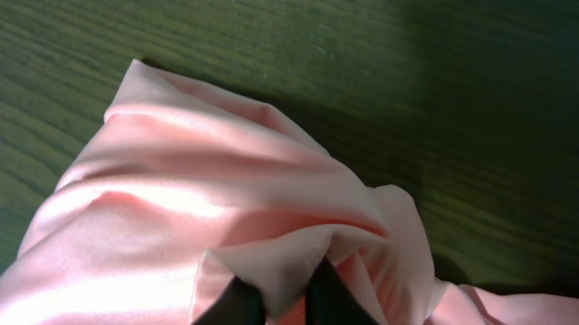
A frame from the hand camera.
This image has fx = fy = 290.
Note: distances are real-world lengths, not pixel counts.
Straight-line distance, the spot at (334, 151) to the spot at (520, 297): 11.5 cm.
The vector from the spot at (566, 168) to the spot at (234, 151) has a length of 16.7 cm.
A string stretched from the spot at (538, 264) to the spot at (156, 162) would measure 19.5 cm.
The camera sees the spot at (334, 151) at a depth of 15.5 cm.
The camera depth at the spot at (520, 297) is 14.2 cm.
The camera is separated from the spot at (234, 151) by 13.7 cm.
